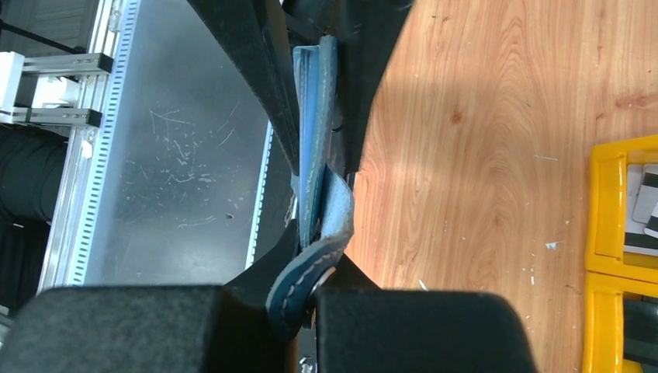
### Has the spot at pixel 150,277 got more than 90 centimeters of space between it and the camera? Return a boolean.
False

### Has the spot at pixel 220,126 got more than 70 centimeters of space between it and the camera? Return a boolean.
False

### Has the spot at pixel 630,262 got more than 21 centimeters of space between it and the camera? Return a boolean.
True

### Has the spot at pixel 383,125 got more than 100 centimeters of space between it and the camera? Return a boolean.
False

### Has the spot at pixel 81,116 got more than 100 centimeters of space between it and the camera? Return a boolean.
False

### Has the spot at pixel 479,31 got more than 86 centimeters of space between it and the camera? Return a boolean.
False

